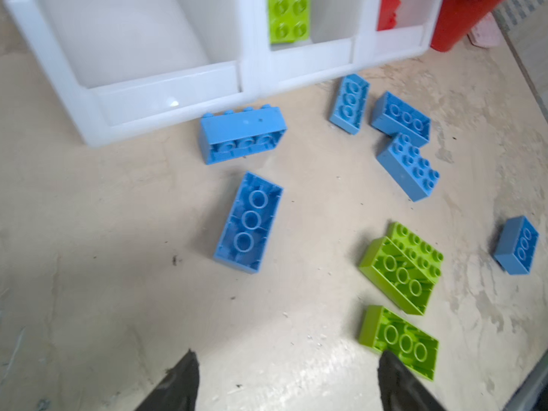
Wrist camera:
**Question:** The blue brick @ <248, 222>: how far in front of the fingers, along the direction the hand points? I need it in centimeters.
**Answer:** Around 10.4 cm

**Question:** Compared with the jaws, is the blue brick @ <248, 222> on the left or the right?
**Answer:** Left

